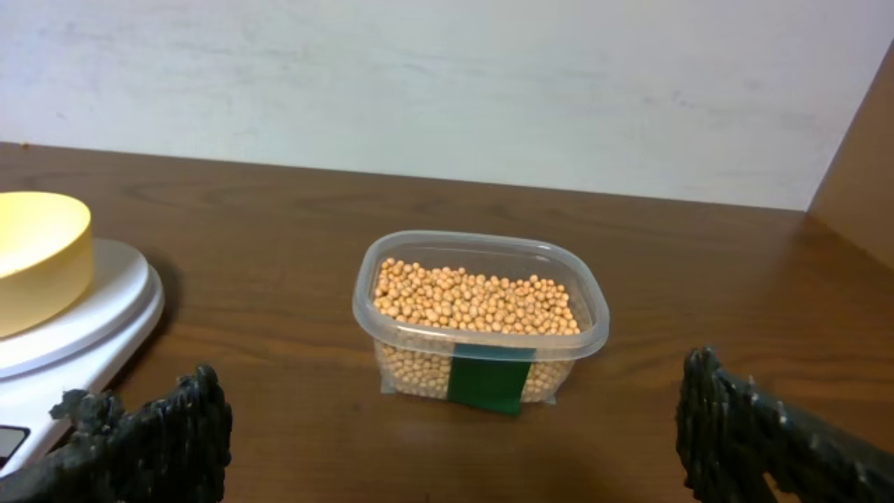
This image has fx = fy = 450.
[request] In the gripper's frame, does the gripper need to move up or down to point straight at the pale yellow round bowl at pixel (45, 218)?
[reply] Down.
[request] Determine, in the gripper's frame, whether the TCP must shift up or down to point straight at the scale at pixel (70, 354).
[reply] Down.
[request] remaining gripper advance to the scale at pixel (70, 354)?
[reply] 14.3 centimeters.
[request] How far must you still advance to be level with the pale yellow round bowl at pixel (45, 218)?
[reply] 21.8 centimeters.
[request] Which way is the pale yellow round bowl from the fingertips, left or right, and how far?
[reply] 27.7 centimeters to the left.
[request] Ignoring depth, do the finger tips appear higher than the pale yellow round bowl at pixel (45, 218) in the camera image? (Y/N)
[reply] N.
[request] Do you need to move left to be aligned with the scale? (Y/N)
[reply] Y.
